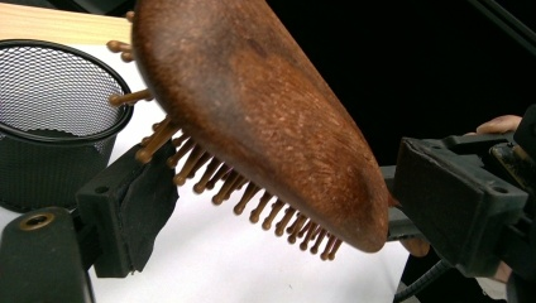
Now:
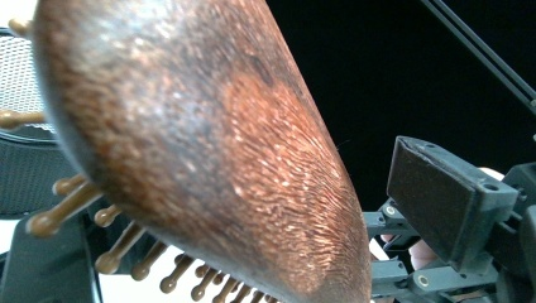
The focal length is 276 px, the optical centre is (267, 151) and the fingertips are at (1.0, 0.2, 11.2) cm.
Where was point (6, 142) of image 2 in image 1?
[33, 141]
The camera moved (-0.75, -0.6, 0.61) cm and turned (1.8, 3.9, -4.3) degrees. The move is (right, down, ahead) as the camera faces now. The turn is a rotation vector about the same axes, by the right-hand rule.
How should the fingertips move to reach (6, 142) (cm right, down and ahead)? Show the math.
Match in image 1: (33, 141)
Lens distortion: small
Without the rotation = (33, 141) rotated by (-1.8, -3.9, 4.3) degrees = (0, 130)
Shift in y = 130 − 142 = -12 px
Pixels from centre = 130 − 151 = -21 px
Depth = (focal length × move down − pixels from centre × move ahead) ÷ shift = (276 × (-0.6) − (-21) × 0.61) ÷ (-12) = (-165.6 − (-12.81)) ÷ (-12) = -152.79 ÷ (-12) = 12.7 cm
Right of the camera ≈ -12.2 cm
Down from the camera ≈ -0.5 cm
From the fingertips = (right, down, depth) − fingertips = (-12.2, -0.5, 12.7) − (1.0, 0.2, 11.2) = (-13.2, -0.7, 1.5) cm
Would closing now pinch that exact spot? no
